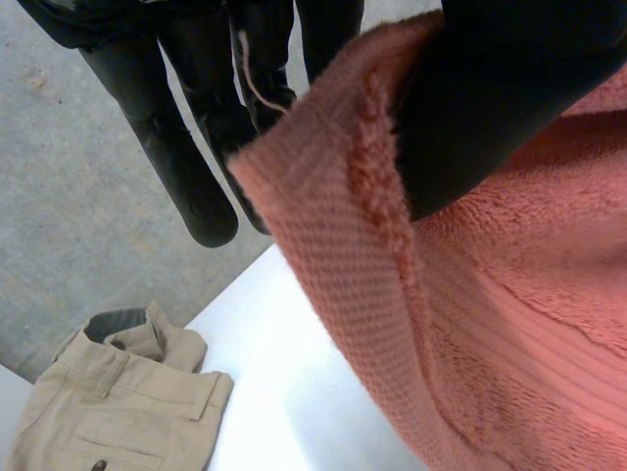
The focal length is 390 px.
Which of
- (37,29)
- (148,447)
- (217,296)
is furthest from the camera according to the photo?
(217,296)

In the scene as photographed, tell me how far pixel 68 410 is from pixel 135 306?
0.23 meters

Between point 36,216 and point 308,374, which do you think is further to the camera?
point 36,216

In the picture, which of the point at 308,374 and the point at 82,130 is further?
the point at 82,130

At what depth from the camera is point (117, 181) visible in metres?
0.58

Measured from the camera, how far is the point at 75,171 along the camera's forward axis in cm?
55.8

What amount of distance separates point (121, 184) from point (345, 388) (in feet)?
1.52

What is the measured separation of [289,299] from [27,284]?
0.39 m

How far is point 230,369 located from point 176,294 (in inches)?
9.32

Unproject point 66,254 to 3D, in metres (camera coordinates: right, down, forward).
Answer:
(-0.373, 0.024, 0.572)

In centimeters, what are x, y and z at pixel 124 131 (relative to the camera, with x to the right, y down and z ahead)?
(-28.6, -16.1, 57.6)

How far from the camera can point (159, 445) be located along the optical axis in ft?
1.20

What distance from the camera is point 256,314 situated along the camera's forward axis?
53.3cm

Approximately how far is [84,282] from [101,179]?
0.16m

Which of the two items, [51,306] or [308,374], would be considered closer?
[308,374]

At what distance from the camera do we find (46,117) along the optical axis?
0.53m

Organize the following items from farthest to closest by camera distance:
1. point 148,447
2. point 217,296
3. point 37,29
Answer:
1. point 217,296
2. point 37,29
3. point 148,447

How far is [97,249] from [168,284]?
0.12m

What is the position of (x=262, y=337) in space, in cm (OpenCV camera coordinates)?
(-6.5, 12.2, 47.8)

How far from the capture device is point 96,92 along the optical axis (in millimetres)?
552

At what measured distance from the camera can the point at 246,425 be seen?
371 mm

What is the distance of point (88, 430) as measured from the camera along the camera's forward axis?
39.9 centimetres

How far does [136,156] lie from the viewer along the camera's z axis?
0.59m
